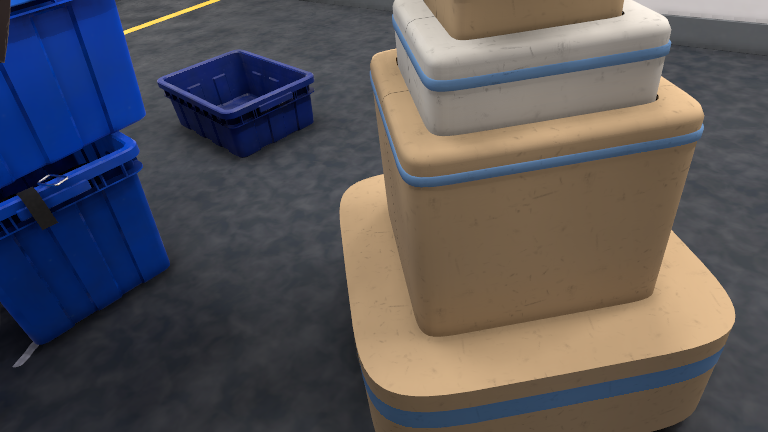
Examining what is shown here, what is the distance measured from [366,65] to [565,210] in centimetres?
155.9

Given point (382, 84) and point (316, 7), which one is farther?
point (316, 7)

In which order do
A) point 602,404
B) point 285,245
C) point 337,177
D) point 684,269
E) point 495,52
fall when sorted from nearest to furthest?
point 495,52
point 602,404
point 684,269
point 285,245
point 337,177

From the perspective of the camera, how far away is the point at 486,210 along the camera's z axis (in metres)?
0.571

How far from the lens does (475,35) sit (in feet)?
1.743

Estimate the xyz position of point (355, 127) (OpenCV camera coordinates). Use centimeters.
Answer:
(-8.8, -27.2, 161.2)

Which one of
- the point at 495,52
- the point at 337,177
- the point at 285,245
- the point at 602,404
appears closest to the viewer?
the point at 495,52

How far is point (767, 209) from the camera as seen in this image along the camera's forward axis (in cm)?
112.4

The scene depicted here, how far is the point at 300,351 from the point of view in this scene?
0.941 metres

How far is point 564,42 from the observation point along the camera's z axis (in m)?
0.512

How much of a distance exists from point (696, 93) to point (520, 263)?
1.294 m

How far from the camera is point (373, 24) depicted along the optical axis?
2.408 m

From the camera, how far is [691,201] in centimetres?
117.0

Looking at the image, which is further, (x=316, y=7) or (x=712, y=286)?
(x=316, y=7)

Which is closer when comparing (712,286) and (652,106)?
(652,106)

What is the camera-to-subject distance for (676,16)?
1.827 metres

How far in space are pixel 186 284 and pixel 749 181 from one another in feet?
4.219

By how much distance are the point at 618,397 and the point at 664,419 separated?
0.115m

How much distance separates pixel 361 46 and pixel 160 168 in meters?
1.036

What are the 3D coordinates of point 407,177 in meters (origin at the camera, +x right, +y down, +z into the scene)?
(0.024, -0.040, 0.545)

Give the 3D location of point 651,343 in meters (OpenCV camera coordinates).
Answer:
(0.330, 0.157, 0.646)

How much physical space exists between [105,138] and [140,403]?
509 mm

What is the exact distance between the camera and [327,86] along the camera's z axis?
1887 millimetres
